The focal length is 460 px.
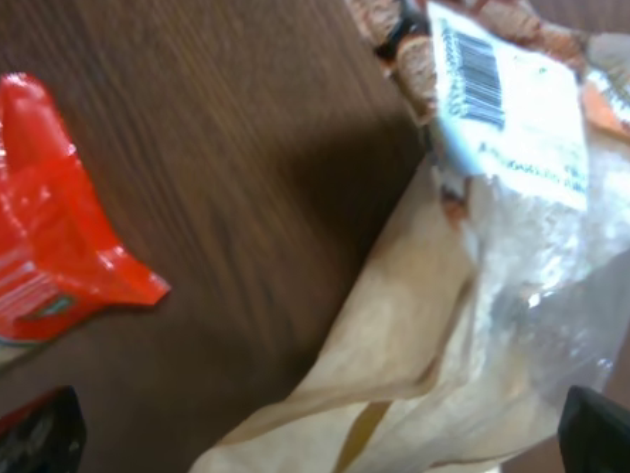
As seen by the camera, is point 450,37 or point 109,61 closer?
point 450,37

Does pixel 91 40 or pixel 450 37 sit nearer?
pixel 450 37

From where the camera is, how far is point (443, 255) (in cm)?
13.9

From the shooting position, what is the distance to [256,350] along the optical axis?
0.691 ft

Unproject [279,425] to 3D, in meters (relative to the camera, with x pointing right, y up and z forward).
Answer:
(-0.010, -0.055, 0.132)

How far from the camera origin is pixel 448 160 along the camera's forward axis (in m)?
0.094

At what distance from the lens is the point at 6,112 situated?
0.558ft

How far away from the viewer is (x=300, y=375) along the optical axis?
212mm

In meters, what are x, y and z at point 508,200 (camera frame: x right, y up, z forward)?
(0.041, 0.008, 0.096)

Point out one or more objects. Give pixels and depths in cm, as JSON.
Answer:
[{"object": "crumpled paper bag", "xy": [514, 258], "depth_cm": 10.3}]

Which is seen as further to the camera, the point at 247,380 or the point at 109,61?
the point at 247,380

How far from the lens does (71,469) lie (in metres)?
0.091

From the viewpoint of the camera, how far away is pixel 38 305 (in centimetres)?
17.7

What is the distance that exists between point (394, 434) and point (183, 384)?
13.1cm

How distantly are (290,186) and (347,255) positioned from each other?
0.121ft

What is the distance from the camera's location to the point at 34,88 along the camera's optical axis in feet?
0.573

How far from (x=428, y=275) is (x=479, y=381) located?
36 millimetres

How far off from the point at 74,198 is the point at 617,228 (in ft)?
0.622
